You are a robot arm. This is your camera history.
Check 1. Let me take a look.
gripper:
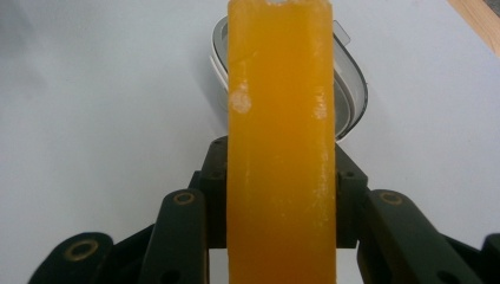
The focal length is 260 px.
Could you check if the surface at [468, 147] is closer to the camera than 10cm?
No.
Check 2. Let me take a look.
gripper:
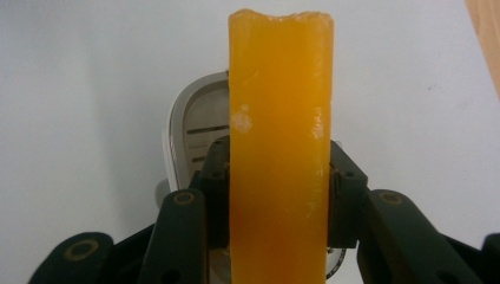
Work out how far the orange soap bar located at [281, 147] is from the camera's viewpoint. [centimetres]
About 7.3cm.
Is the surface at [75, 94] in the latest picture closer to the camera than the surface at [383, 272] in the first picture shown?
No.
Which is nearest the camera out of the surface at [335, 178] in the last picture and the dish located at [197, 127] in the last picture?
The surface at [335, 178] in the last picture.
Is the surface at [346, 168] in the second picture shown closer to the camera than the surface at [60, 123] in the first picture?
Yes.
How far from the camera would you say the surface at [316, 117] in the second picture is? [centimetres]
About 7.3cm.
